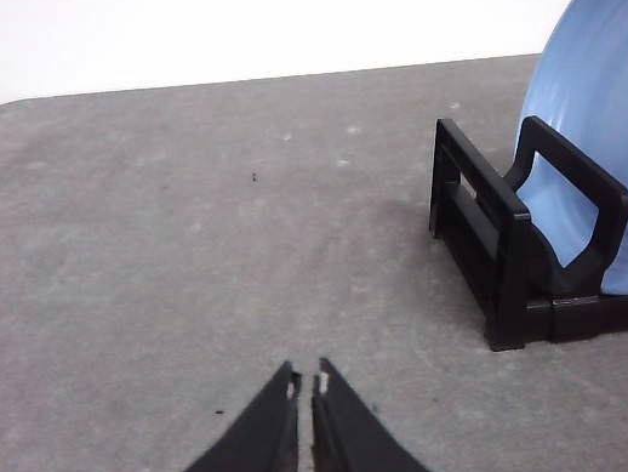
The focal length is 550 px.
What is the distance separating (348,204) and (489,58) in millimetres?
391

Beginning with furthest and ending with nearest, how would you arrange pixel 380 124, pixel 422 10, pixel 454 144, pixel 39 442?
pixel 422 10 → pixel 380 124 → pixel 454 144 → pixel 39 442

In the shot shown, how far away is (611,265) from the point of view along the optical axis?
284 millimetres

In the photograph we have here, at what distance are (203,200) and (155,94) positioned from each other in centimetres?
30.6

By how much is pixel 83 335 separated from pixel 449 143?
0.788 feet

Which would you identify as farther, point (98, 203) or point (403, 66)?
point (403, 66)

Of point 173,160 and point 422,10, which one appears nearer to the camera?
point 173,160

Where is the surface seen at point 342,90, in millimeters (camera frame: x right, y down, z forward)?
(33, -169, 643)

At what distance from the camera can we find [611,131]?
1.072ft

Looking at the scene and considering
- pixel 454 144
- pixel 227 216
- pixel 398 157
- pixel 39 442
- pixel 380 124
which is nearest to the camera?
pixel 39 442

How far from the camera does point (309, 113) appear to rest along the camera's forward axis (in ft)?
1.932

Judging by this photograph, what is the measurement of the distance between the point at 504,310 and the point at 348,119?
0.336m

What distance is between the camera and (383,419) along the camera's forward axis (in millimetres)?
250

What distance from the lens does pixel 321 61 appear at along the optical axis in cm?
69.9

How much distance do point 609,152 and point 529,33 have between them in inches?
16.89

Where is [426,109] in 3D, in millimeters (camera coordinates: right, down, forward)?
(115, -129, 569)

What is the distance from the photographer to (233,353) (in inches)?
11.52

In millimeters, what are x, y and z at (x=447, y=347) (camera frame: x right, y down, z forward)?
(69, 58, 286)

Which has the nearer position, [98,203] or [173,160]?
[98,203]

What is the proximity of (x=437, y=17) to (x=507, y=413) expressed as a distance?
55.4 cm

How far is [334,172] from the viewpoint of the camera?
1.525 ft

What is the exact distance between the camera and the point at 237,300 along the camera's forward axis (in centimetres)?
33.0

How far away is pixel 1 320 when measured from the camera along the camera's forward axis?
330 mm
